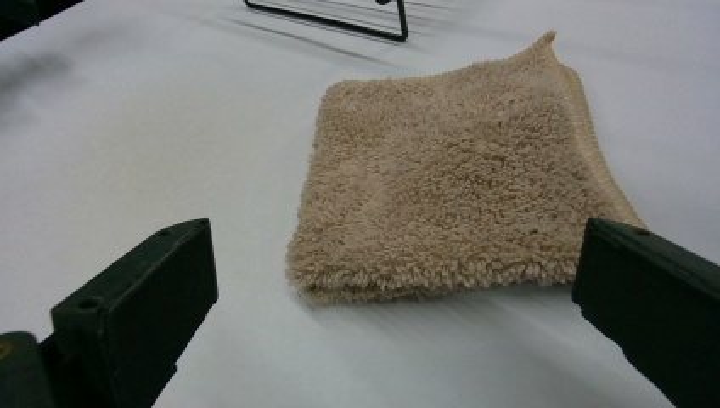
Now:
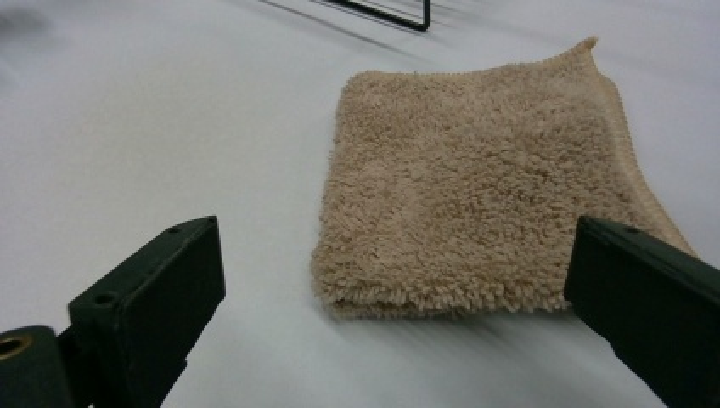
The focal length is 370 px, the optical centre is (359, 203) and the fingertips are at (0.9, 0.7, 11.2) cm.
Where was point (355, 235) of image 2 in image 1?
[326, 226]
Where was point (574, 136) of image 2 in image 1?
[531, 123]
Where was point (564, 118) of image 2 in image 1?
[522, 106]
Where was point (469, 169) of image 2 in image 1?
[430, 159]
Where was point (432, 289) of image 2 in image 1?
[392, 269]
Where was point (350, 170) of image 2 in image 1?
[326, 170]
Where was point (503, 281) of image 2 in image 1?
[457, 258]
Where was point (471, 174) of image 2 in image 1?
[432, 163]
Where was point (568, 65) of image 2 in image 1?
[530, 59]
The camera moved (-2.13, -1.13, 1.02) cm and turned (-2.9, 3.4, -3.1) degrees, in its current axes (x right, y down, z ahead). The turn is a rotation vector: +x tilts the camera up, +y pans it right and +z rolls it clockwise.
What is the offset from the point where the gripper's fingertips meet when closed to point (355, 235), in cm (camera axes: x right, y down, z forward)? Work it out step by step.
Match in image 1: (326, 226)
Lens distortion: small
Corrected for the turn = (326, 226) rotated by (2.9, -3.4, 3.1) degrees = (303, 205)
Parallax in x = 303 − 355 = -52 px
Pixels from centre = 303 − 359 = -56 px
Depth = (focal length × move right − pixels from centre × move ahead) / parallax = (370 × (-2.13) − (-56) × 1.02) / (-52) = (-788.1 − (-57.12)) / (-52) = -730.98 / (-52) = 14.1 cm
Right of the camera = (x − centre x) × depth / focal length = (355 − 359) × 14.1 / 370 = -0.2 cm
Down from the camera = (y − centre y) × depth / focal length = (235 − 203) × 14.1 / 370 = 1.2 cm
Offset = (right, down, depth) − fingertips = (-0.2, 1.2, 14.1) − (0.9, 0.7, 11.2) = (-1.1, 0.5, 2.9) cm
If I closed now, would that point be between the fingertips? no
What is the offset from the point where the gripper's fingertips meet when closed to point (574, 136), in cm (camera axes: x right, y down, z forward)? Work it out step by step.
Match in image 1: (531, 123)
Lens distortion: small
Corrected for the turn = (531, 123) rotated by (2.9, -3.4, 3.1) degrees = (511, 114)
Parallax in x = 511 − 574 = -63 px
Pixels from centre = 511 − 359 = 152 px
Depth = (focal length × move right − pixels from centre × move ahead) / parallax = (370 × (-2.13) − 152 × 1.02) / (-63) = (-788.1 − 155.04) / (-63) = -943.14 / (-63) = 15.0 cm
Right of the camera = (x − centre x) × depth / focal length = (574 − 359) × 15.0 / 370 = 8.7 cm
Down from the camera = (y − centre y) × depth / focal length = (136 − 203) × 15.0 / 370 = -2.7 cm
Offset = (right, down, depth) − fingertips = (8.7, -2.7, 15.0) − (0.9, 0.7, 11.2) = (7.8, -3.4, 3.8) cm
If I closed now, would that point be between the fingertips? no
